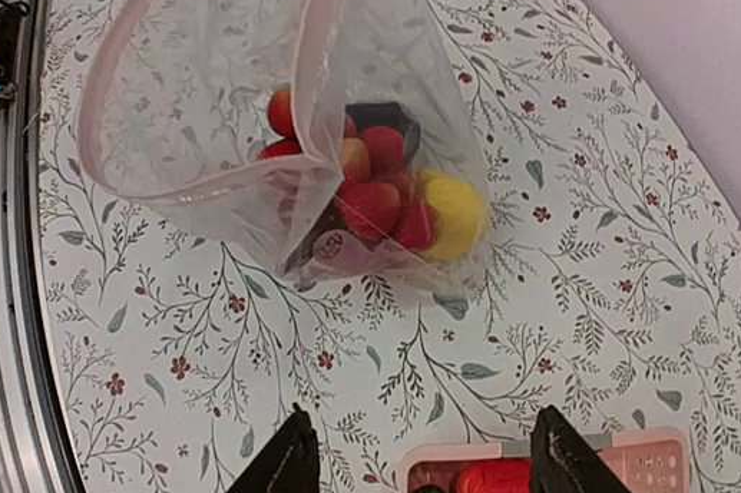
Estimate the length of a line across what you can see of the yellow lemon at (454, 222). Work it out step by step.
Actual span ≈ 6.3 cm
Edge pixels: (454, 177), (455, 258)
Apparent span = √((455 - 454)² + (258 - 177)²) = 81 px
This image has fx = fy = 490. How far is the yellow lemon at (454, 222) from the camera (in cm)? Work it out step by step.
Distance from the camera = focal length × actual span / apparent span = 490 × 6.3 / 81 = 38.1 cm
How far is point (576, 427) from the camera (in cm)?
36.0
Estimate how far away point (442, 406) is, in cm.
36.1
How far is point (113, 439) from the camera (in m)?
0.31
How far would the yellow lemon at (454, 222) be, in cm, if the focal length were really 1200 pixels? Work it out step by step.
Distance from the camera = focal length × actual span / apparent span = 1200 × 6.3 / 81 = 93.3 cm
